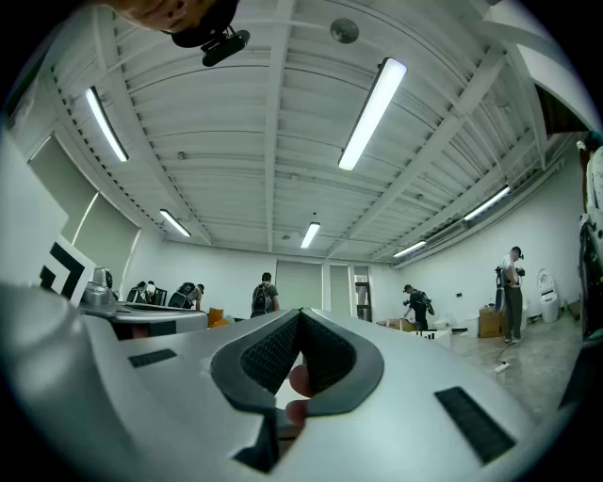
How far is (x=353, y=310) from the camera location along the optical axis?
14.325 ft

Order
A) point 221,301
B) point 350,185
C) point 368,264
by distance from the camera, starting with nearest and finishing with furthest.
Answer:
1. point 350,185
2. point 221,301
3. point 368,264

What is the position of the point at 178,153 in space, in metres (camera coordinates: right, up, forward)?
(-1.756, 1.244, 1.484)

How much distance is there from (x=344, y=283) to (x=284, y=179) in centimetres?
403.4

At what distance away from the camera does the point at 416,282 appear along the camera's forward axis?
4.013 m

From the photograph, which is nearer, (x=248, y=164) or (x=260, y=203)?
(x=248, y=164)

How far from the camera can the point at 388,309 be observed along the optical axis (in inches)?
173.57

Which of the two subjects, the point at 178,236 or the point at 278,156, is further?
the point at 178,236

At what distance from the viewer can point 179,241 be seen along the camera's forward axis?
397.0cm

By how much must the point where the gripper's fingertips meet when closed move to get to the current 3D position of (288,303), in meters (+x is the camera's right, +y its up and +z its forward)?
(-0.338, -1.901, 4.006)

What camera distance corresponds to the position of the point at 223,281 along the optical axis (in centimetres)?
388.8

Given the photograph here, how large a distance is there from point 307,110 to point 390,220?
2.771 m

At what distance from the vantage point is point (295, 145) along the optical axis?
1548mm

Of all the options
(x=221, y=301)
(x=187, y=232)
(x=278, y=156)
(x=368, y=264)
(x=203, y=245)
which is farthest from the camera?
(x=368, y=264)

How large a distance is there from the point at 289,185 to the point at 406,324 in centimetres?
457.3

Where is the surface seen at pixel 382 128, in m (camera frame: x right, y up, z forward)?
(0.946, 1.274, 1.235)

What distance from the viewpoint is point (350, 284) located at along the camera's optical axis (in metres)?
4.701

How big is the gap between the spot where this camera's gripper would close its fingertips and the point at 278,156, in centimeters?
198.9

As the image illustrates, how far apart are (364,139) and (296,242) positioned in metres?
3.254

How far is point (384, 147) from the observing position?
4.757 feet

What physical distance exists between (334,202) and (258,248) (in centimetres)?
283.9

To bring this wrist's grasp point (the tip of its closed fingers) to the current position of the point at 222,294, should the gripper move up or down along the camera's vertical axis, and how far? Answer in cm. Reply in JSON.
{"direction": "down", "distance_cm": 155.1}

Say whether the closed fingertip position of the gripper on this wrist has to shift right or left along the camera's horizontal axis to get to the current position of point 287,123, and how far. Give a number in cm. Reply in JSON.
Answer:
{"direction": "left", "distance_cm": 12.7}

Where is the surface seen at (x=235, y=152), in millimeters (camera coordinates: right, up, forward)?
(-865, 1159, 1622)

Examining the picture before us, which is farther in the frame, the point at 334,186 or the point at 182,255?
the point at 182,255

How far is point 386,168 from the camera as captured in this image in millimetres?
1727

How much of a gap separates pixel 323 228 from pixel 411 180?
2.079 m
